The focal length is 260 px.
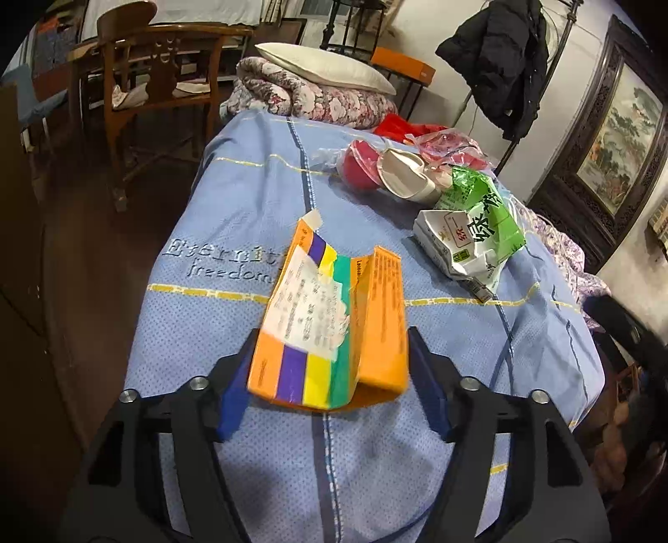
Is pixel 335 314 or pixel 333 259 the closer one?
pixel 335 314

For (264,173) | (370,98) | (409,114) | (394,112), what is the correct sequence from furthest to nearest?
(409,114) → (394,112) → (370,98) → (264,173)

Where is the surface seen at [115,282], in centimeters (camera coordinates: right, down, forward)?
(-68.4, 4.8, 58.1)

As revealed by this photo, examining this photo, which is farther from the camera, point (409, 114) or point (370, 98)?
point (409, 114)

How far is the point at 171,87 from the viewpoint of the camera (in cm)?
54.9

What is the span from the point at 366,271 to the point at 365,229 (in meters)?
0.076

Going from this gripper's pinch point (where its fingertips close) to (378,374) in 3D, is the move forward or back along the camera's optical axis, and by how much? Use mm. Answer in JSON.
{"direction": "back", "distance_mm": 40}

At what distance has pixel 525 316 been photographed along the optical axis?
0.182m

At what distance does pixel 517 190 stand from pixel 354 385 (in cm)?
169.5

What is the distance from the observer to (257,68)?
0.775 m

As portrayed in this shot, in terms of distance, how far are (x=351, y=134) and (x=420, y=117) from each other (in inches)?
57.36

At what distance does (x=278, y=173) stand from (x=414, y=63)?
55.79 inches

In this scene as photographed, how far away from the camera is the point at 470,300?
18.9cm

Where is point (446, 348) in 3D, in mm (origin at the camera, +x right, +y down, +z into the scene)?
(73, 53, 151)

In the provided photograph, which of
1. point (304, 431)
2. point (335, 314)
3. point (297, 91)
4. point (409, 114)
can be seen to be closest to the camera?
point (304, 431)

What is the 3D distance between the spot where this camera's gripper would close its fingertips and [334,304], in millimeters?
17

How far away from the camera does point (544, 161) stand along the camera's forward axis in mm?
1049

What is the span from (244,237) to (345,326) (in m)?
0.092

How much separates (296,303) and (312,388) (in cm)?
4.3

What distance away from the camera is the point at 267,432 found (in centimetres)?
9.4

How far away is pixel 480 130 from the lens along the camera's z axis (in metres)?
1.189

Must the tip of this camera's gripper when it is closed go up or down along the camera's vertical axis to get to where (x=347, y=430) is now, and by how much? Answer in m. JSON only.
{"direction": "down", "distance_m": 0.042}

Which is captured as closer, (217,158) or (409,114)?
(217,158)

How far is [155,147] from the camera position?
1073 mm

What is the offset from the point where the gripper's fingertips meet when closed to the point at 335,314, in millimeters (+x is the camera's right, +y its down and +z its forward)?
(0, -9, 5)

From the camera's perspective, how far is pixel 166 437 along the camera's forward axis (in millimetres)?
76

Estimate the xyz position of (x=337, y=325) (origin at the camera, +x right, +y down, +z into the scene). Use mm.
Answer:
(1, 30, 131)
